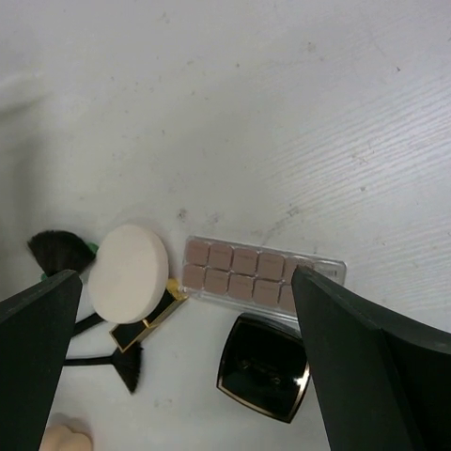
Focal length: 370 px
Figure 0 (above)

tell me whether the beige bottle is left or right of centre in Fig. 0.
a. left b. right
a
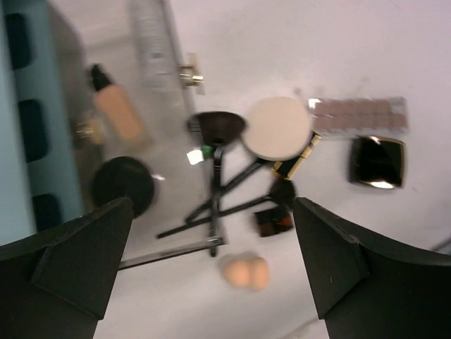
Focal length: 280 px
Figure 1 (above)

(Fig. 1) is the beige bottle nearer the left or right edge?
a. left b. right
a
